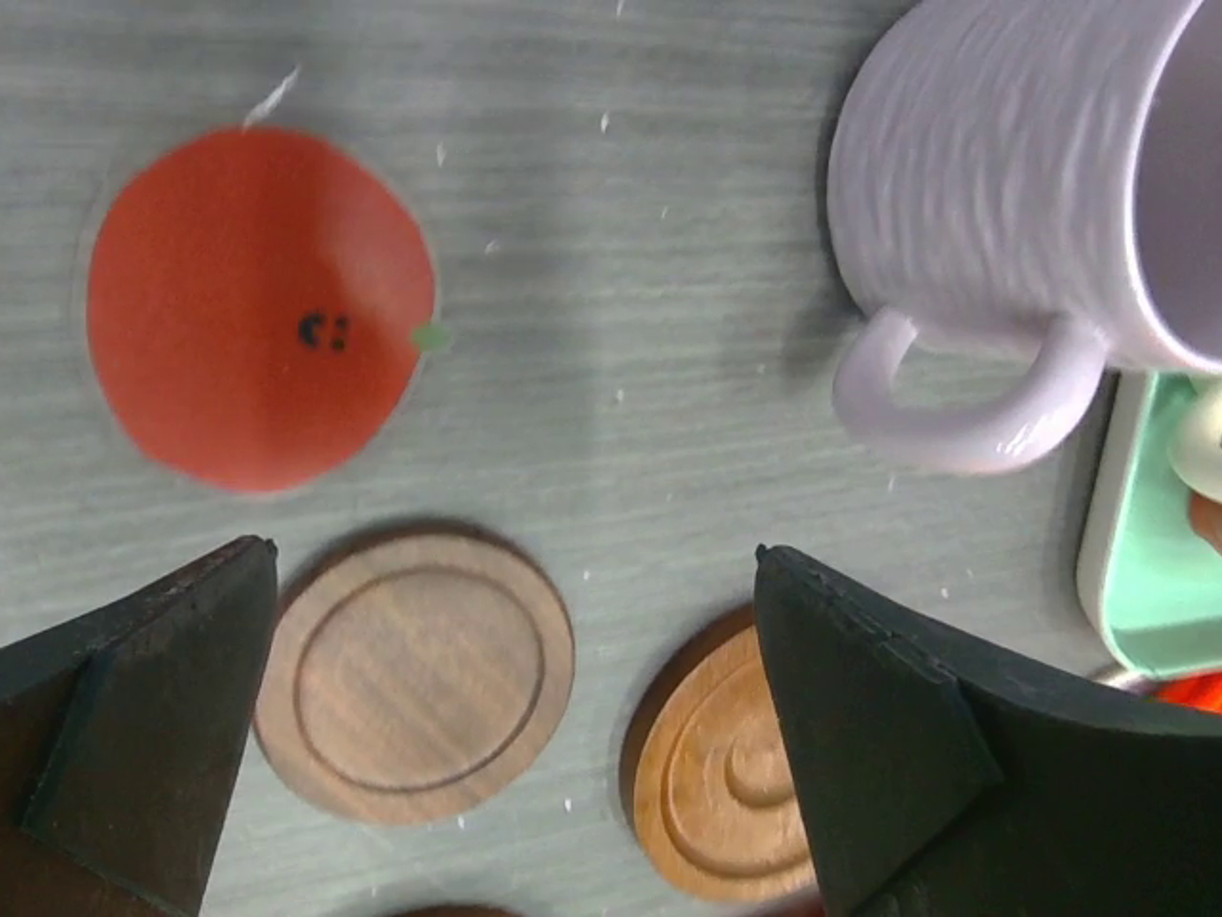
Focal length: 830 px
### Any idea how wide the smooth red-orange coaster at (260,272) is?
8 centimetres.

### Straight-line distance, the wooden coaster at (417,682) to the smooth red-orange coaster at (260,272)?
12 centimetres.

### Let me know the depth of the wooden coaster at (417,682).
23 centimetres.

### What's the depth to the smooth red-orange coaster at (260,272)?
19 centimetres.

